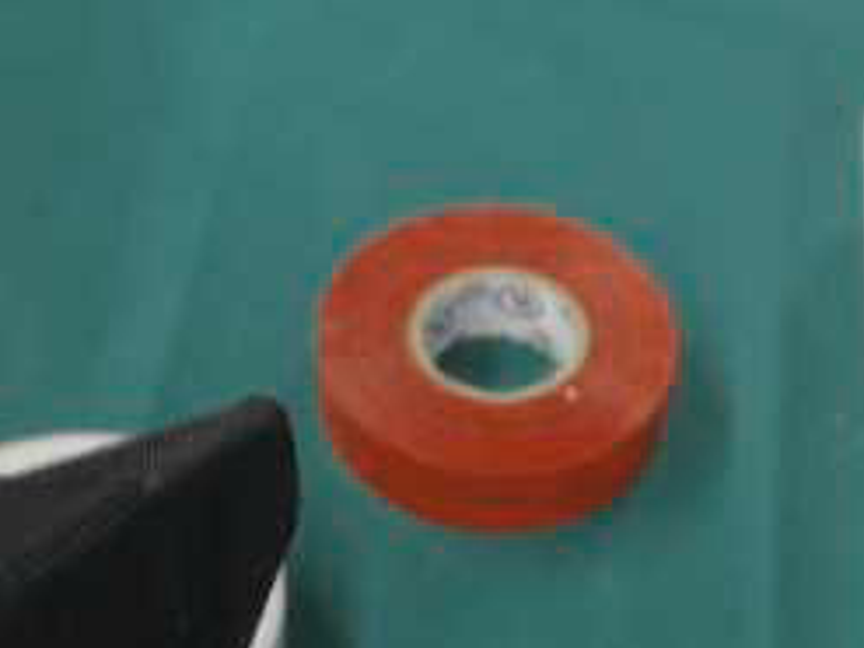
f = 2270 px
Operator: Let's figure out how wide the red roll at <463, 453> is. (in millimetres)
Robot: 70 mm wide.
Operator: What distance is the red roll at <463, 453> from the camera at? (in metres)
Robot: The red roll at <463, 453> sits about 0.434 m away.
